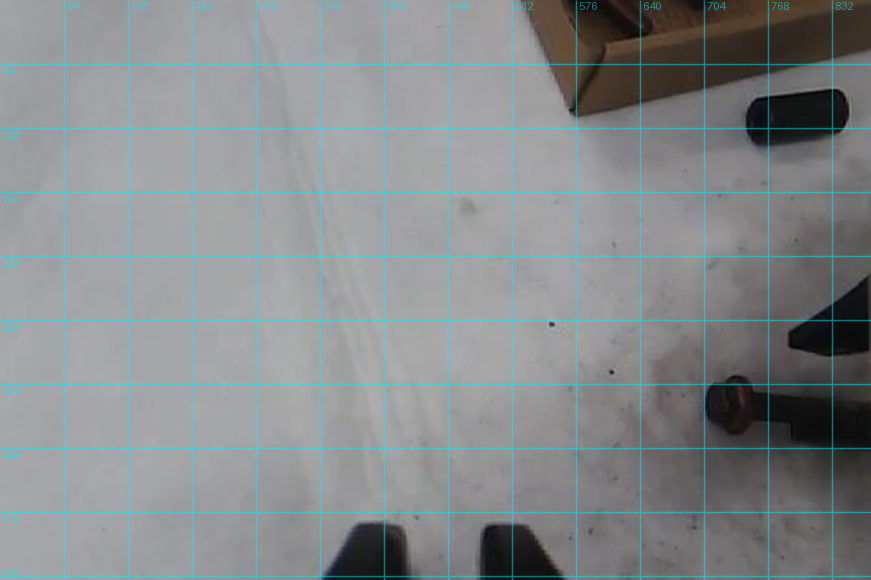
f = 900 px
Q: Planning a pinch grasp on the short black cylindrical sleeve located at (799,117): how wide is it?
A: 0.8 in
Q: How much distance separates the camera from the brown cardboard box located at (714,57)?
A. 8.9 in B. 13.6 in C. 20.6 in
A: B.
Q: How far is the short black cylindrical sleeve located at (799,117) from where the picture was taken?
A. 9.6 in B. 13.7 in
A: B.
